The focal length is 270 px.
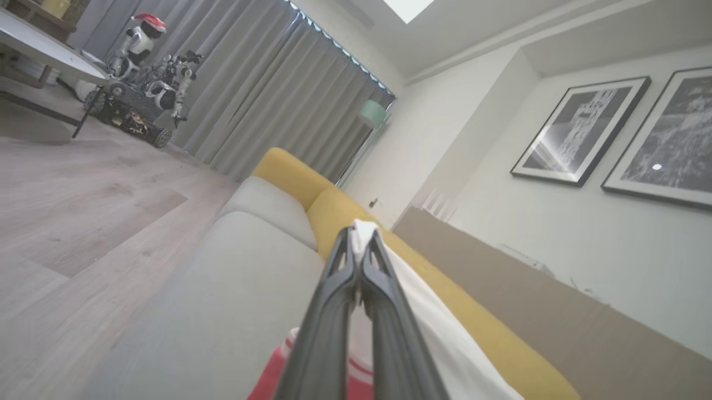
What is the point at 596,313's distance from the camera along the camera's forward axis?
71.1cm

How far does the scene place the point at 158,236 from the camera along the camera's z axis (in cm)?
133.8

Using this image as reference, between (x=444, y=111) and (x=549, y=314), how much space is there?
1791 millimetres

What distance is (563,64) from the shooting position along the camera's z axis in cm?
163.9

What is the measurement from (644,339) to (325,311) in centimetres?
91.5

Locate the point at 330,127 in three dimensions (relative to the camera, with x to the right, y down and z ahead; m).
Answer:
(-0.329, -1.101, 3.528)

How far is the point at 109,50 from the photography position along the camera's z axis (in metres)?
2.681

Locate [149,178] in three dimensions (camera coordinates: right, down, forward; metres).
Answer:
(-1.448, -0.239, 1.865)

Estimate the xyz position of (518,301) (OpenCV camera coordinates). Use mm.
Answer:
(547, 304, 904)

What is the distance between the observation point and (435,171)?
182.4cm

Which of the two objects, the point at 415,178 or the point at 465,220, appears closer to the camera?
the point at 465,220

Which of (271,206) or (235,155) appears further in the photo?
(235,155)

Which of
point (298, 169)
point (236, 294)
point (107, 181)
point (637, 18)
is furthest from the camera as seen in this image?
point (298, 169)

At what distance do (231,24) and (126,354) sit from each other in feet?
11.853

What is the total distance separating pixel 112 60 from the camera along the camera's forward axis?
2.430m

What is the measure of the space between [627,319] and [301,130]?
337.2 centimetres

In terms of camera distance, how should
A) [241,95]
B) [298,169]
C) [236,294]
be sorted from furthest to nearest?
[241,95] > [298,169] > [236,294]

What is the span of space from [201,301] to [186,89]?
281.4 cm

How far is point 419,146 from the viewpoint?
7.177 feet

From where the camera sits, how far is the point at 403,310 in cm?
6.8

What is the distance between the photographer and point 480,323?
0.683m

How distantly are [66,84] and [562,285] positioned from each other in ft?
12.608

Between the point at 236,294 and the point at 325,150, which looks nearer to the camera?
the point at 236,294
